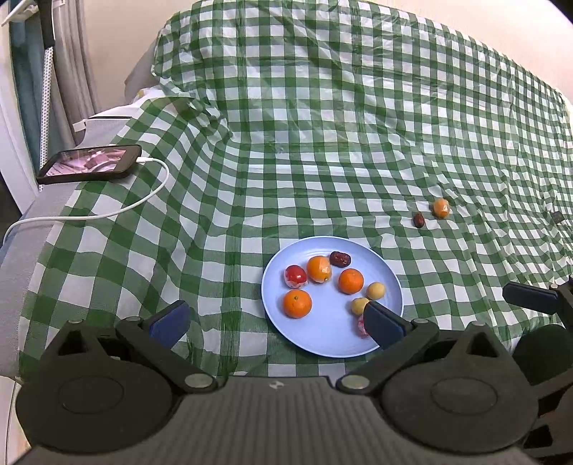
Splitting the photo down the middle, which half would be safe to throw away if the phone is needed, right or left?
right
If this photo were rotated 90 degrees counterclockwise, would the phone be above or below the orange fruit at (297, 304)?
below
